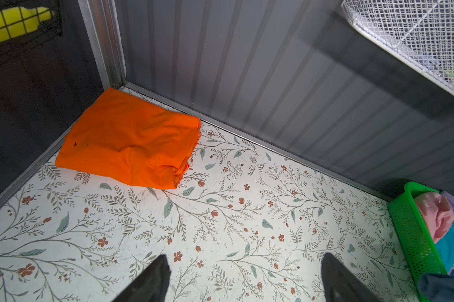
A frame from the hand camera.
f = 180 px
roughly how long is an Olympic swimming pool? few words 50 metres
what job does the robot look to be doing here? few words Probably folding or sorting cloth items
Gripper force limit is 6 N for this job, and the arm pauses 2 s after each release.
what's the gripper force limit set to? The gripper force limit is 6 N.
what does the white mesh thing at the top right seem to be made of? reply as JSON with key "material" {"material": "wire or plastic mesh"}
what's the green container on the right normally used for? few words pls Holding or carrying loose items
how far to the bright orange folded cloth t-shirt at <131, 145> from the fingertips 385 mm
